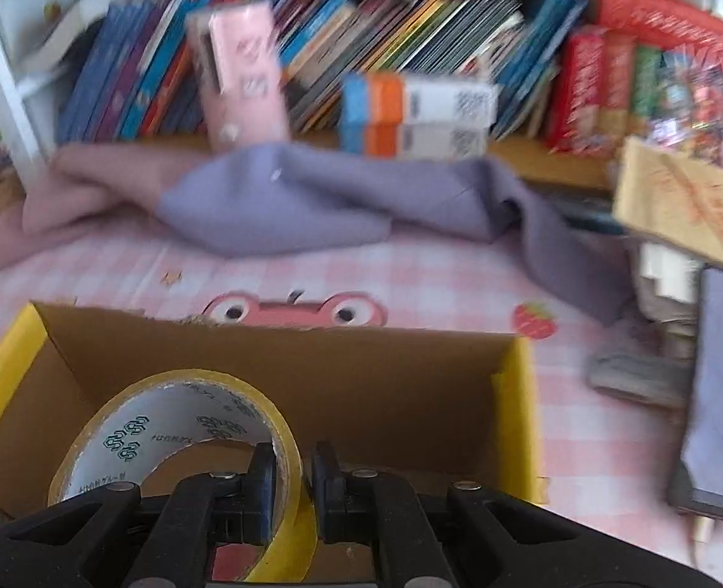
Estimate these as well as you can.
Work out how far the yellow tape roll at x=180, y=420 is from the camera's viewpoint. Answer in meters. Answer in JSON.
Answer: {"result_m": 0.134}
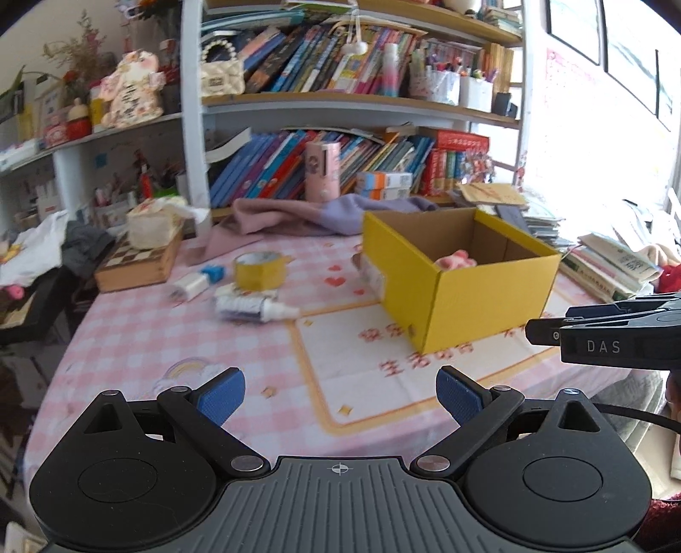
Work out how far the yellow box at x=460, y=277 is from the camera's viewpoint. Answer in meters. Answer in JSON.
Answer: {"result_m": 0.328}
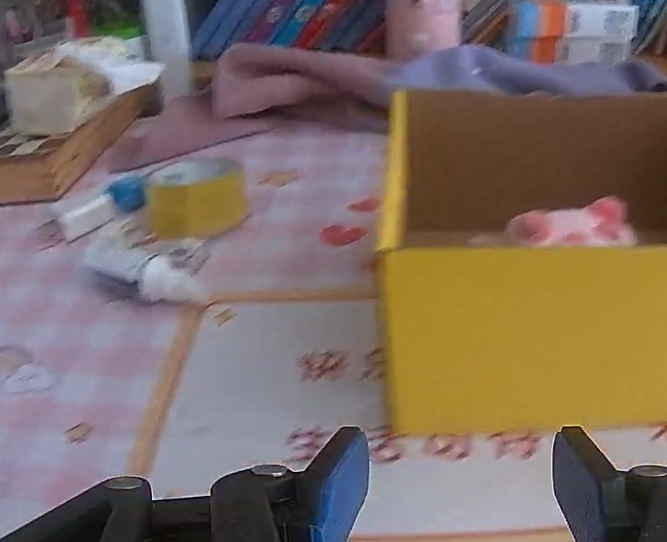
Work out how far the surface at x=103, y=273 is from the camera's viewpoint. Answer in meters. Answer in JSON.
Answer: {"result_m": 0.505}
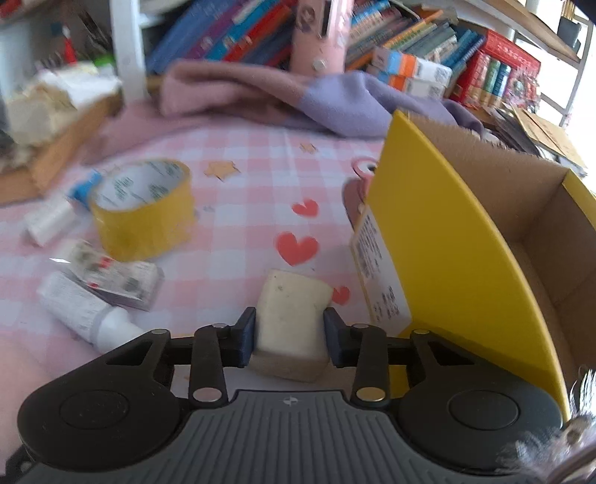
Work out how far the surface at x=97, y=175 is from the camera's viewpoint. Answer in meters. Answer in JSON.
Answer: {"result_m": 0.242}
